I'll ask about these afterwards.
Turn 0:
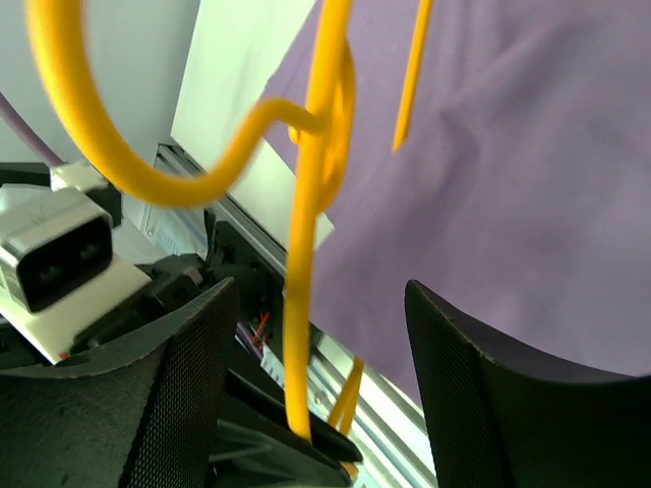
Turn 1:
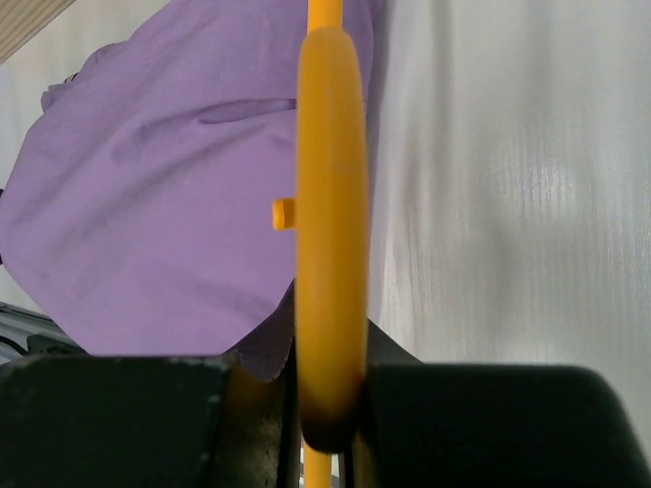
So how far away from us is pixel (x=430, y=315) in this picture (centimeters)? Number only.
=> 19.6
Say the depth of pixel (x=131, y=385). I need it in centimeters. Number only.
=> 3.2
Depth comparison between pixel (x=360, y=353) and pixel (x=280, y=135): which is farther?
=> pixel (x=280, y=135)
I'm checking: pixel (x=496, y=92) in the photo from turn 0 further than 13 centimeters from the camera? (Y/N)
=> Y.
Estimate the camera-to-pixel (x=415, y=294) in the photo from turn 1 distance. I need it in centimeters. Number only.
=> 20.0
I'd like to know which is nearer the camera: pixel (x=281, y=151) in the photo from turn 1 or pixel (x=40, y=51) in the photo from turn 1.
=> pixel (x=281, y=151) in the photo from turn 1
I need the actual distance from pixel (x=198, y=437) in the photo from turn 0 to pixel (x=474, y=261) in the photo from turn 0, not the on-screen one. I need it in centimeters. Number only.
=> 18.4
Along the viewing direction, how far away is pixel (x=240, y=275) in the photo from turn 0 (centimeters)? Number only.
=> 39.0
